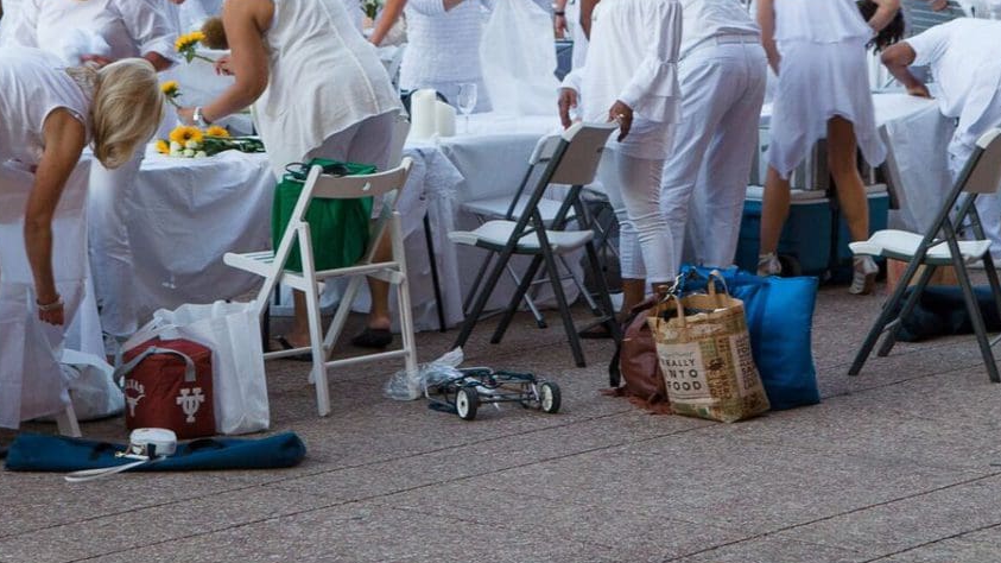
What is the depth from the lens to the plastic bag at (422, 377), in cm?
794.5
